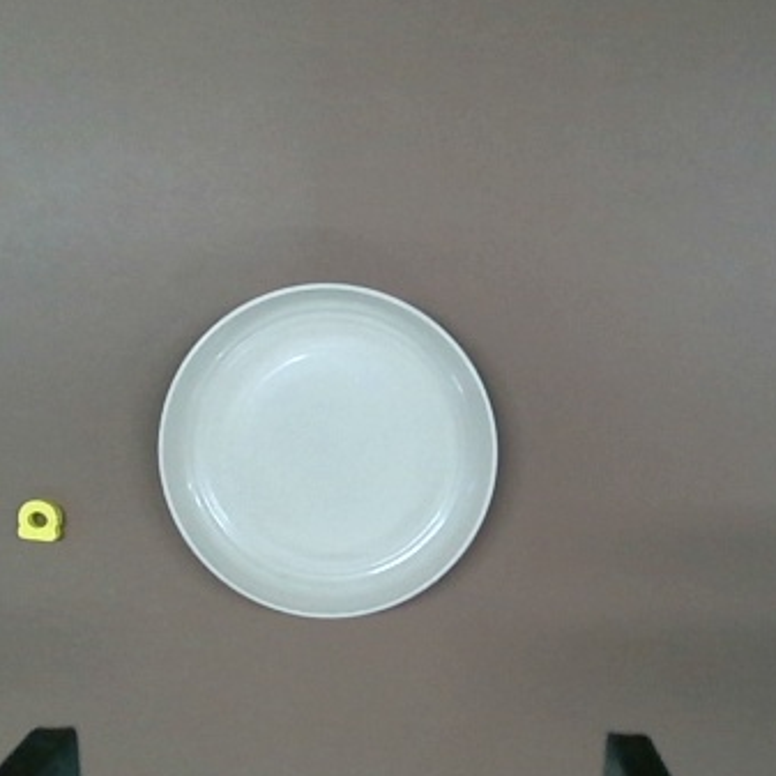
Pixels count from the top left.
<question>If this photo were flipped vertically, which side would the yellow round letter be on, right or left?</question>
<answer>left</answer>
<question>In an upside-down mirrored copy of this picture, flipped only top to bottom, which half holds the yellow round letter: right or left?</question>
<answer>left</answer>
